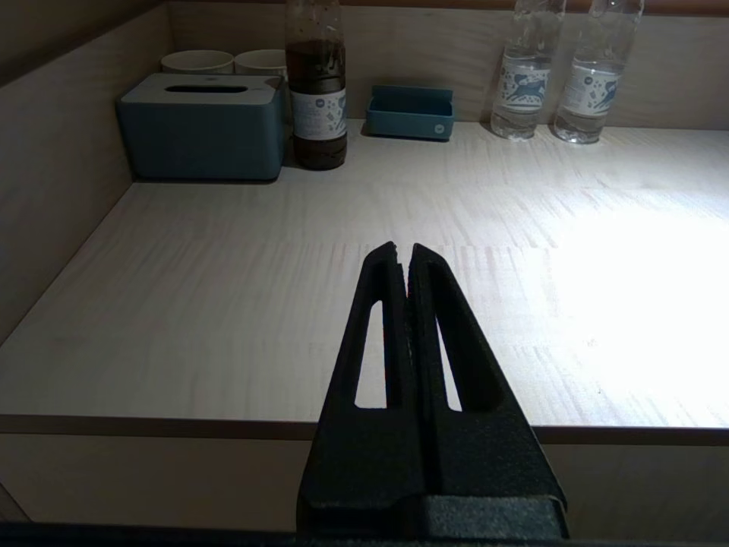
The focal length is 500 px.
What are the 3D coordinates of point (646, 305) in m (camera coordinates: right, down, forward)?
(0.234, 0.027, 0.409)

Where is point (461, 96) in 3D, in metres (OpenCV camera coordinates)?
(0.139, -0.254, 0.710)

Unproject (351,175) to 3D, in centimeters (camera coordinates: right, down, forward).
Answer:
(-1.6, -11.5, 58.2)

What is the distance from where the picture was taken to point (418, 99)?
0.684 m

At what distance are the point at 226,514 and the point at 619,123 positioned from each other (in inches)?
28.62

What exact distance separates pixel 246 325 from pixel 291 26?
321 mm

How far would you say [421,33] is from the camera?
0.659 m

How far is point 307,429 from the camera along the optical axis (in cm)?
31.3

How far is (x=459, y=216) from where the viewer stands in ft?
1.696

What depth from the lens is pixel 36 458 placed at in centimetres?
33.0

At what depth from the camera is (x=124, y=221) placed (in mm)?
494

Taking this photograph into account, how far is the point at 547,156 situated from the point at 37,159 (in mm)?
567

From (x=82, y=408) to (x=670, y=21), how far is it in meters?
0.791

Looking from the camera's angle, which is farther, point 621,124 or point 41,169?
point 621,124

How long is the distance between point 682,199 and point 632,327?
0.261 meters

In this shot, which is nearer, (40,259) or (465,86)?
(40,259)

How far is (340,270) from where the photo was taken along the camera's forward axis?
43.3 cm

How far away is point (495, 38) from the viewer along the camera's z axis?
0.661 metres

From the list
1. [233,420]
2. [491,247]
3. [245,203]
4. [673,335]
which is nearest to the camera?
[233,420]

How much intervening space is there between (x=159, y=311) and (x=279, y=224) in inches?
6.05

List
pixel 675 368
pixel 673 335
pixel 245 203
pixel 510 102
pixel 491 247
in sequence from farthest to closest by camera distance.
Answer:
pixel 510 102 > pixel 245 203 > pixel 491 247 > pixel 673 335 > pixel 675 368

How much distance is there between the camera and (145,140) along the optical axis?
1.730 feet

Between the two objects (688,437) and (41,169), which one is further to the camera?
(41,169)
